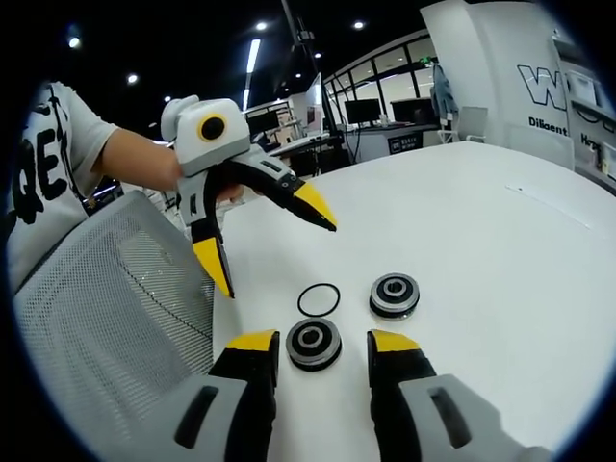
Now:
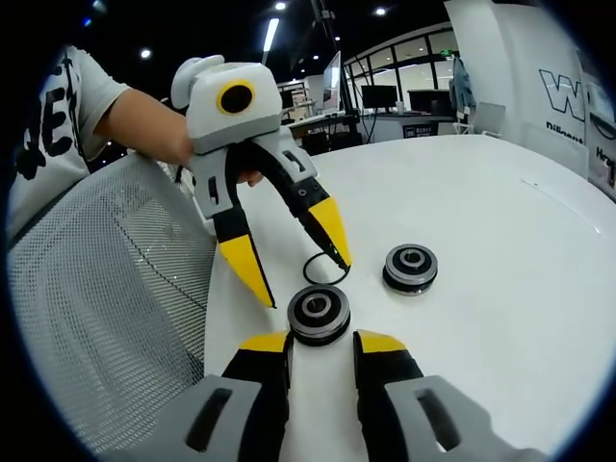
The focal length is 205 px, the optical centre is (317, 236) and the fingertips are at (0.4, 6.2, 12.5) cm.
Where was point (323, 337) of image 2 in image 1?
[319, 364]
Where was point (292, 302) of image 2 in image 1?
[289, 334]
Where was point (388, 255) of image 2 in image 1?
[373, 286]
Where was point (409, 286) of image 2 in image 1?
[394, 313]
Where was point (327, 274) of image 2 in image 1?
[319, 305]
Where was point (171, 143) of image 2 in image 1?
[162, 173]
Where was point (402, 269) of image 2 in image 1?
[386, 298]
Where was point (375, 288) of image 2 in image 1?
[364, 316]
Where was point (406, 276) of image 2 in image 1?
[390, 305]
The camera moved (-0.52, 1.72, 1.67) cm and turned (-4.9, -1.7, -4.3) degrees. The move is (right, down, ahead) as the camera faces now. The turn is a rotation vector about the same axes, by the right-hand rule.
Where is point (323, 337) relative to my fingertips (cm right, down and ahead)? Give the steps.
In image 1: (319, 364)
Lens distortion: too large to triangulate
Depth by eye: about 11.4 cm
Right of the camera: about 0.4 cm
Down from the camera: about 6.1 cm
From the fingertips = (right, down, depth) - fingertips = (0.4, 6.1, 11.4) - (0.4, 6.2, 12.5) = (0.0, -0.1, -1.1) cm
Between the fingers? yes
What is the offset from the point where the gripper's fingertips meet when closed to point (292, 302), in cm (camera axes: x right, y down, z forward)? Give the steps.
In image 1: (289, 334)
Lens distortion: too large to triangulate
Depth by eye: about 13.5 cm
Right of the camera: about -1.7 cm
Down from the camera: about 4.5 cm
From the fingertips = (right, down, depth) - fingertips = (-1.7, 4.5, 13.5) - (0.4, 6.2, 12.5) = (-2.1, -1.7, 1.0) cm
Between the fingers? maybe
